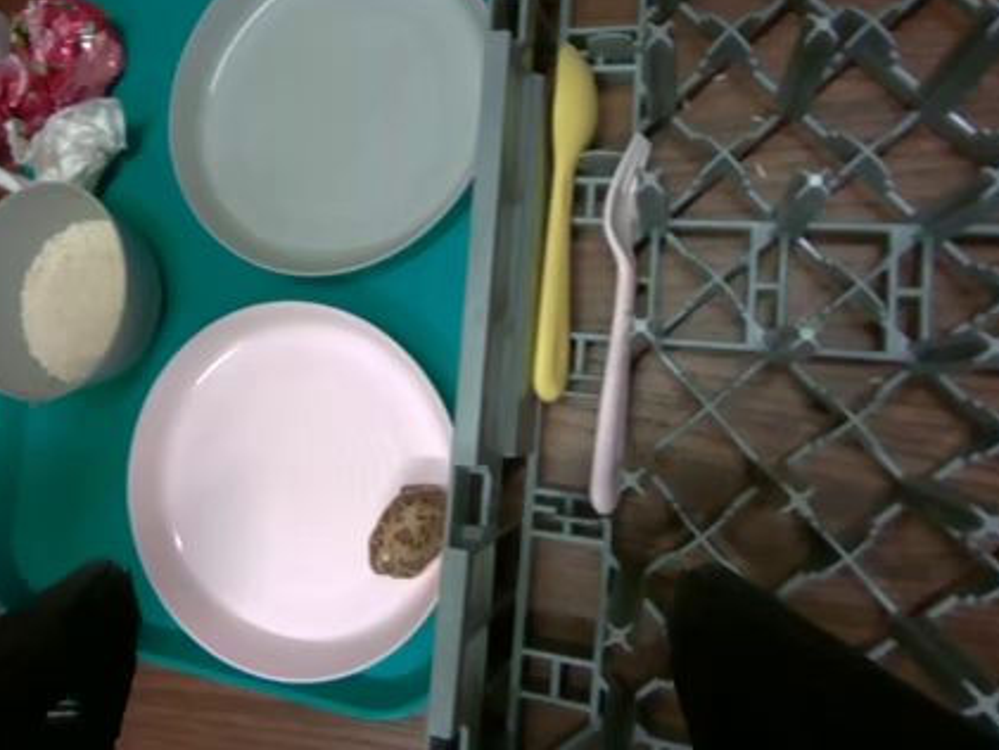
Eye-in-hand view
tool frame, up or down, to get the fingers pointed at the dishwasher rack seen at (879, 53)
Up
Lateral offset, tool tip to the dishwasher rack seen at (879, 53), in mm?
Right 193mm
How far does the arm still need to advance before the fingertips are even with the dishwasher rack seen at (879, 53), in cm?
~25.7cm
